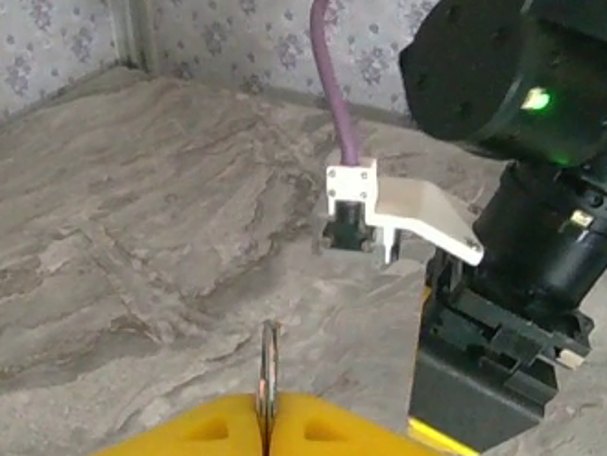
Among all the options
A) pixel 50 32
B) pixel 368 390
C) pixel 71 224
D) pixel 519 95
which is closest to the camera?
pixel 519 95

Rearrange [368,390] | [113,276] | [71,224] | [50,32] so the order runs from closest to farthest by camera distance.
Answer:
[368,390] < [113,276] < [71,224] < [50,32]

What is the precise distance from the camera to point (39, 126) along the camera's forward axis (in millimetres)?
816

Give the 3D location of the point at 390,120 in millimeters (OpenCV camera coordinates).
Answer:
(105, -132, 894)

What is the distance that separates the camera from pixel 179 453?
76mm

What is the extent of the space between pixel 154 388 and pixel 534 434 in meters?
0.24

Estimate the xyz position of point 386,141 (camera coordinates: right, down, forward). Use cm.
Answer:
(8.8, -9.4, 78.2)

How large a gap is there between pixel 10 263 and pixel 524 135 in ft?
1.60

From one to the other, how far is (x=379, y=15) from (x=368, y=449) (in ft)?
2.66

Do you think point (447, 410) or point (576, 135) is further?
point (447, 410)

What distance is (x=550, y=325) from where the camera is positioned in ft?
1.00

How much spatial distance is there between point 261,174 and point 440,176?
175 mm

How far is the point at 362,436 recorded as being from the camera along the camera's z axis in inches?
3.17

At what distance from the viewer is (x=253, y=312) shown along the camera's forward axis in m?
0.56

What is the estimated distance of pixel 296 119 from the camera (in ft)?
2.70

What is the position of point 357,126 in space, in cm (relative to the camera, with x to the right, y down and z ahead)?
(5.8, -11.3, 80.5)

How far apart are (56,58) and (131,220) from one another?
1.209ft

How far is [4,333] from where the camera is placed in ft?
1.76

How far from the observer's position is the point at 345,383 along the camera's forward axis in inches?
19.71

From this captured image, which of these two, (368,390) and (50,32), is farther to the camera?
(50,32)

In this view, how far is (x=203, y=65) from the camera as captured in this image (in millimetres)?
1000

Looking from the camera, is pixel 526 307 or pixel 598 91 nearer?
pixel 598 91

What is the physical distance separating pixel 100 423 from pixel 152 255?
17.8 centimetres
